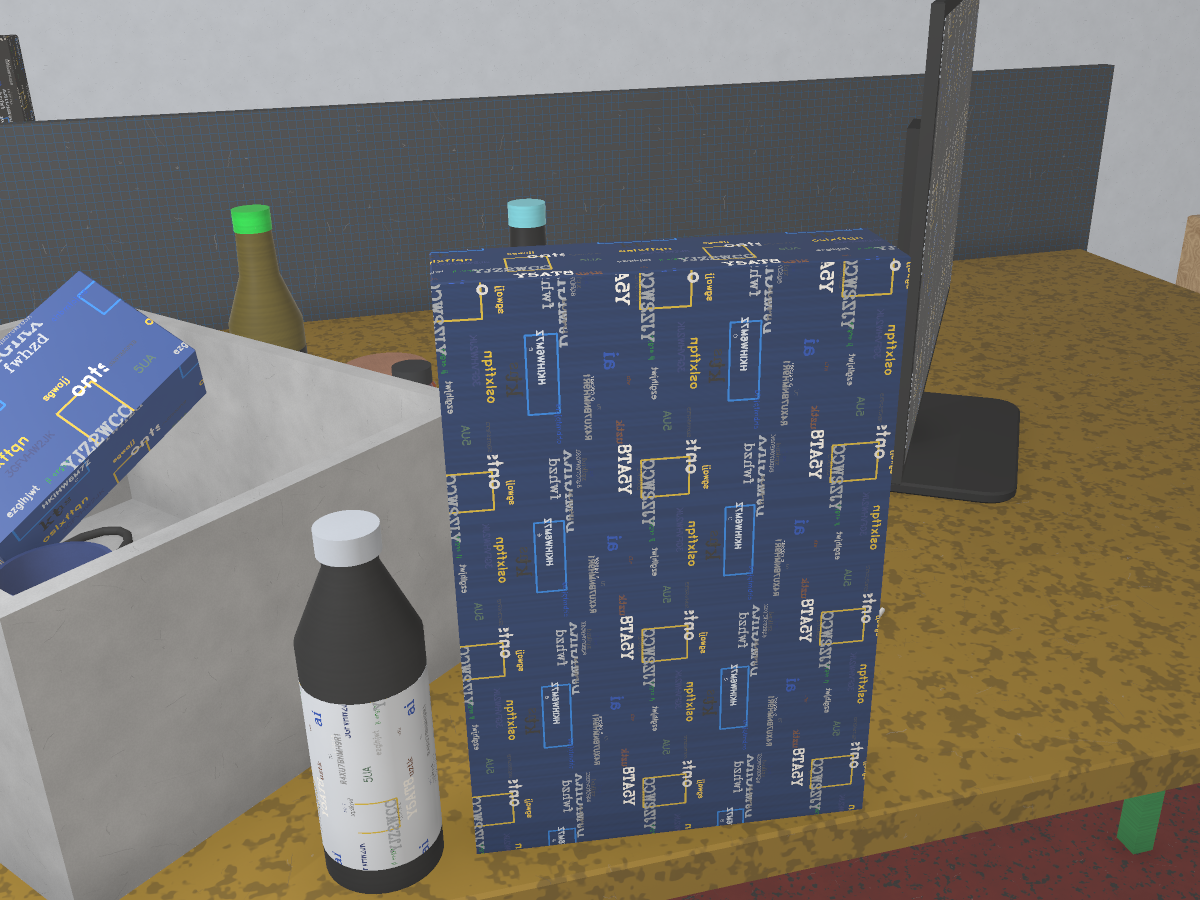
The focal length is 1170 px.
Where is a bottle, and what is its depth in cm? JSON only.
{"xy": [367, 713], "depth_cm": 52.6}
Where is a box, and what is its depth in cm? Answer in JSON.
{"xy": [667, 524], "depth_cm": 53.1}
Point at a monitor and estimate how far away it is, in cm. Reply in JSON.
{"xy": [948, 425], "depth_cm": 106.4}
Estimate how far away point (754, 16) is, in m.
3.646
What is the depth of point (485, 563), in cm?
52.5
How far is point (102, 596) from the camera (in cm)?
52.3
